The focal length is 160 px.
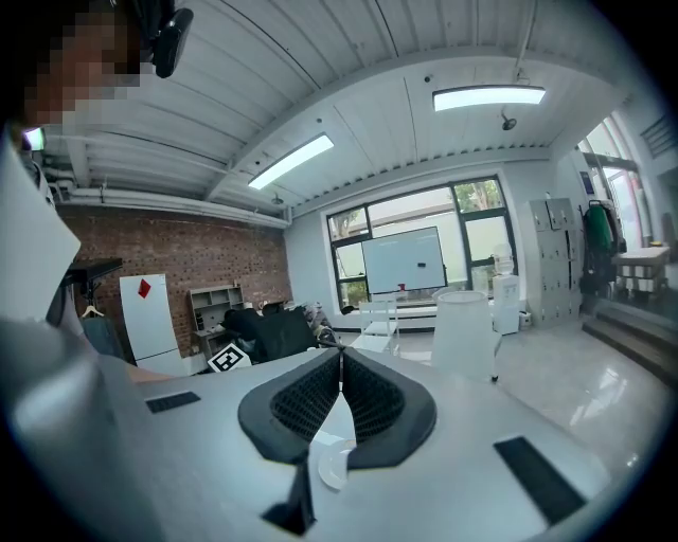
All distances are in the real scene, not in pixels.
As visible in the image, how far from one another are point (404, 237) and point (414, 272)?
540 mm

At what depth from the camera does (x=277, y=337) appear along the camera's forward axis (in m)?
1.19

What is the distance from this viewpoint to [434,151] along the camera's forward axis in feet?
6.29

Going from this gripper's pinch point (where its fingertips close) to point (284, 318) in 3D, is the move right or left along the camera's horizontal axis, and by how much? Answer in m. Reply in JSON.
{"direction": "left", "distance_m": 0.471}

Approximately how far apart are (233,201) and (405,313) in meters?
3.74

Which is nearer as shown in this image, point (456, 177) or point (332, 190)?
point (456, 177)

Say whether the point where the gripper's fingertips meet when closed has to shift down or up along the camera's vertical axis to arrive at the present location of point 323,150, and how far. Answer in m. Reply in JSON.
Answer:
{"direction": "up", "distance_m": 1.271}

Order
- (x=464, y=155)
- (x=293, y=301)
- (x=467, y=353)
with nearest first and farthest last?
1. (x=467, y=353)
2. (x=464, y=155)
3. (x=293, y=301)

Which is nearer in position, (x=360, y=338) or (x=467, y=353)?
(x=467, y=353)

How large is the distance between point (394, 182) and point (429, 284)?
1.83 metres

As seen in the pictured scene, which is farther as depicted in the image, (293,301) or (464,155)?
(293,301)

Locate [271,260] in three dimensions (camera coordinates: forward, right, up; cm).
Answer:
(335.4, -148.6, 21.5)

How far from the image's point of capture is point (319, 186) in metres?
2.76

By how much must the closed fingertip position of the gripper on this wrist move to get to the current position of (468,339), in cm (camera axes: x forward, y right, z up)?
(14.2, 26.1, -8.2)

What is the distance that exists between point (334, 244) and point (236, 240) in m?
1.98

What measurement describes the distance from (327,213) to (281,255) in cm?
146.1

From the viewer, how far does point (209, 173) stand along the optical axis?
1643mm

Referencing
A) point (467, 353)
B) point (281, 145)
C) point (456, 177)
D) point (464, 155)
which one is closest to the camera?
point (467, 353)

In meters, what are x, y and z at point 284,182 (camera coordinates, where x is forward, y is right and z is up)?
(2.412, -0.923, 1.485)

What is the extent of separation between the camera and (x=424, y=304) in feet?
8.97

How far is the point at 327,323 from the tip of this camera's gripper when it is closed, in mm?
2721

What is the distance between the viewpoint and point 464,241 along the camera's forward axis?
2.32 m

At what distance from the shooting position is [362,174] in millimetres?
2505

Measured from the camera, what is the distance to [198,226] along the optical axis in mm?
2031

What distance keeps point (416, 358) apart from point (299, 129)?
10.440ft

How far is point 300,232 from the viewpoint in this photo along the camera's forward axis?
11.774 feet

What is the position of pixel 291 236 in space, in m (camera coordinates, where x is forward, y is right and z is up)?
(3.699, -1.138, 0.820)
